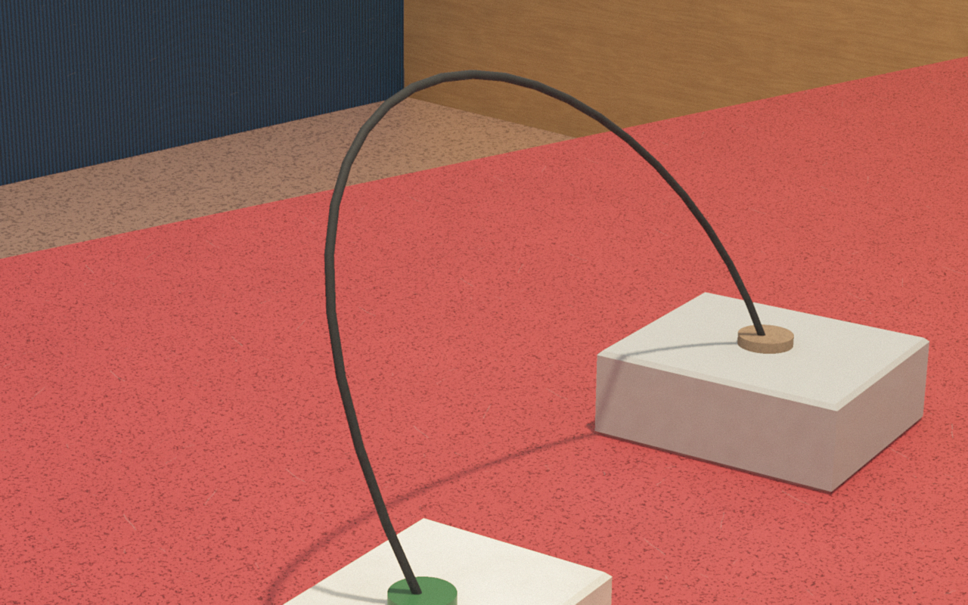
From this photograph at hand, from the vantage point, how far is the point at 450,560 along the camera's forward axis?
746 millimetres

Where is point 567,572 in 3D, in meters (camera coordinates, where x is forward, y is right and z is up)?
(0.736, 0.031, -0.099)

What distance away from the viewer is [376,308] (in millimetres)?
1091

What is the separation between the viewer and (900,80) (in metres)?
1.628

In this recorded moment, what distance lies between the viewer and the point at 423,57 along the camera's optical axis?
451.7cm

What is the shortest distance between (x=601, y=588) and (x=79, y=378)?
1.177 ft

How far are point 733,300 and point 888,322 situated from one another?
0.135 meters

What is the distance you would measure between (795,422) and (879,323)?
0.227 metres

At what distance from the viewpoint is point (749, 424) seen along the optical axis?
0.878 m

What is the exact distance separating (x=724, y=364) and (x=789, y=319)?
0.234 ft

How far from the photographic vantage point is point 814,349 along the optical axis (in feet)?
3.008

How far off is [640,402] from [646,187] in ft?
1.420

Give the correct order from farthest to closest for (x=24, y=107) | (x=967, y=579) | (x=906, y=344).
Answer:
(x=24, y=107) > (x=906, y=344) > (x=967, y=579)

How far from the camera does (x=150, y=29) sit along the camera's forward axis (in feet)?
13.217

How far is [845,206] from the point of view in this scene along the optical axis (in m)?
1.284

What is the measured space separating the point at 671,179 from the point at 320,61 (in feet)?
11.755

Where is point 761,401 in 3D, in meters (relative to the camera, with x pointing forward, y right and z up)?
(0.871, 0.121, -0.043)

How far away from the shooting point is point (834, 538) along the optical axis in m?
0.825

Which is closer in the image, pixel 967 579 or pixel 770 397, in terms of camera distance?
pixel 967 579

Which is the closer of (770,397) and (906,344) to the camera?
(770,397)

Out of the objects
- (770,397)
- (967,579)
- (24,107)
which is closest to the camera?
(967,579)

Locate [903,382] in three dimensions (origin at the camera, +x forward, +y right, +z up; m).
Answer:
(0.914, 0.191, -0.036)

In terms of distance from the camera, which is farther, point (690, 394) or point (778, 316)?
point (778, 316)
